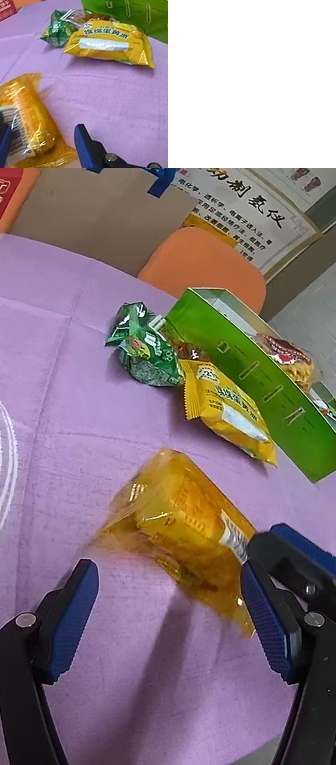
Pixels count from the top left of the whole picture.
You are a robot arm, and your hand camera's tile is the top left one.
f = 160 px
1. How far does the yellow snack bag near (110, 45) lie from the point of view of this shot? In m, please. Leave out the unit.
0.171
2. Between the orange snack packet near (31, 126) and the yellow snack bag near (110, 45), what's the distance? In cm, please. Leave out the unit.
11.9
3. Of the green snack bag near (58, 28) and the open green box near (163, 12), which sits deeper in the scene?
green snack bag
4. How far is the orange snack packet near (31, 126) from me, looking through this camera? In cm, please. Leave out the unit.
11.3
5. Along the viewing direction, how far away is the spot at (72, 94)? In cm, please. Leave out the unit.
17.5
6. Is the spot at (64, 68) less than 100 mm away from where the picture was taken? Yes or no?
no
